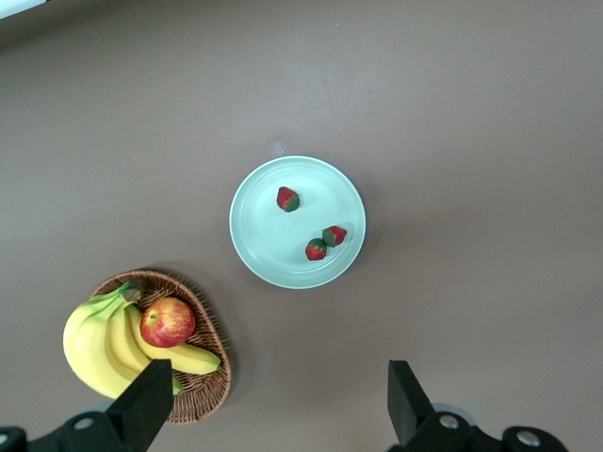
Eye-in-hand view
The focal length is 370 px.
From the lens, the strawberry at pixel [317, 247] is about 53cm away.
In this photo, of the red apple and the brown wicker basket, the more distant one is the brown wicker basket.
From the image, the width of the pale mint-green plate is estimated at 20cm.
The pale mint-green plate is at a depth of 56cm.
